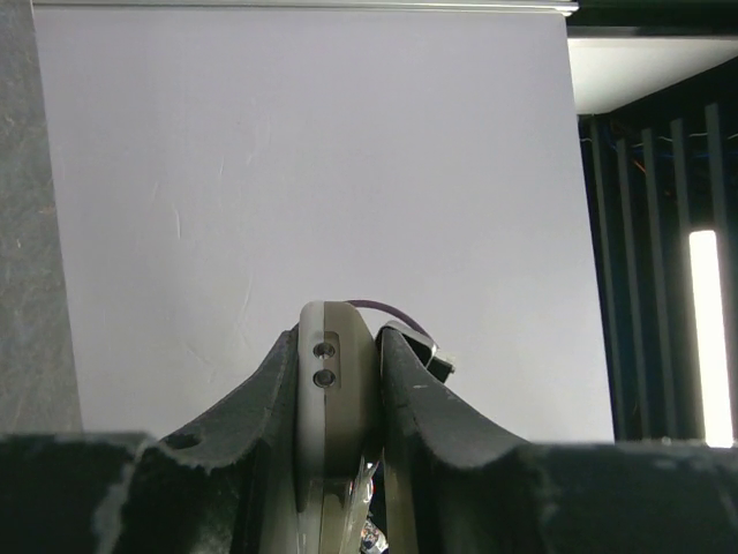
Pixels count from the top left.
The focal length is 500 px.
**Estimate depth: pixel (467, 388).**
Approximately 90.5 cm.

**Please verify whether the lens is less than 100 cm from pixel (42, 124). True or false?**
True.

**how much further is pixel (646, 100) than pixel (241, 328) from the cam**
Approximately 168.8 cm.

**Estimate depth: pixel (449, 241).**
Approximately 89.5 cm.

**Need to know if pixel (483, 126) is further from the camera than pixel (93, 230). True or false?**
True.

